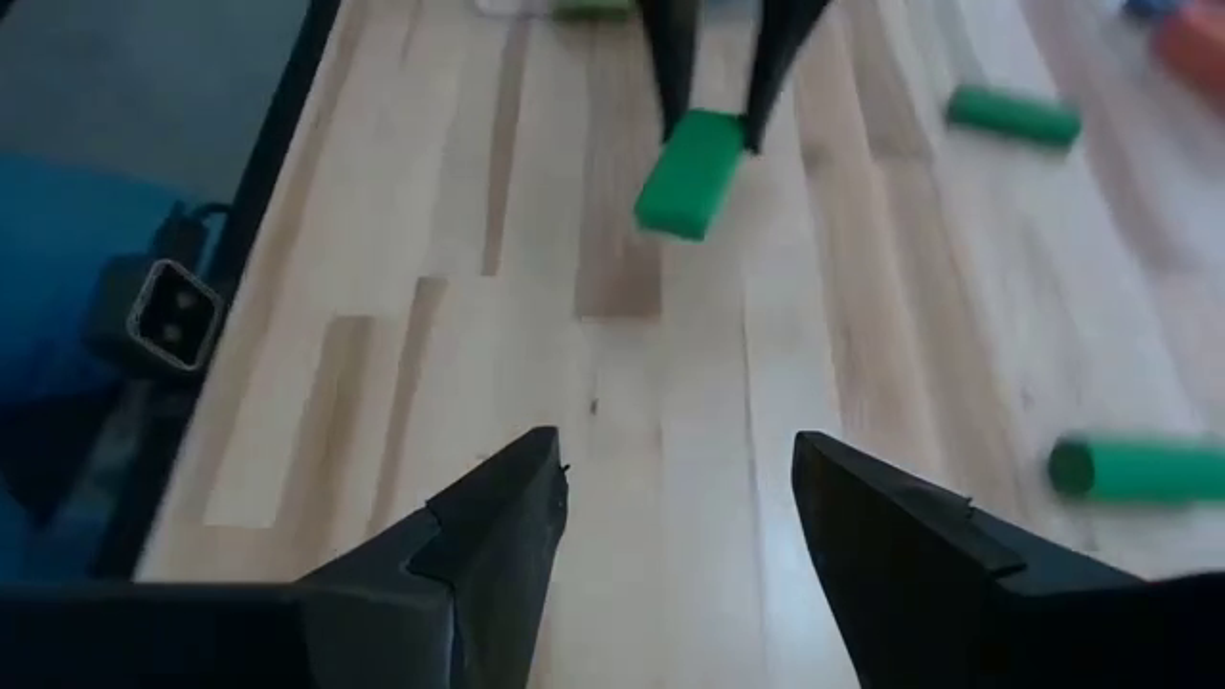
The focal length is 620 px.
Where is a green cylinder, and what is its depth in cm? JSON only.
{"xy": [1145, 469], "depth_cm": 26.0}
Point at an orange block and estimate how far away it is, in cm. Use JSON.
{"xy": [1189, 41], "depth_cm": 39.5}
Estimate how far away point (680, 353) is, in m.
0.318
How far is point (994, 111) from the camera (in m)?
0.377
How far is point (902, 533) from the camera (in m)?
0.070
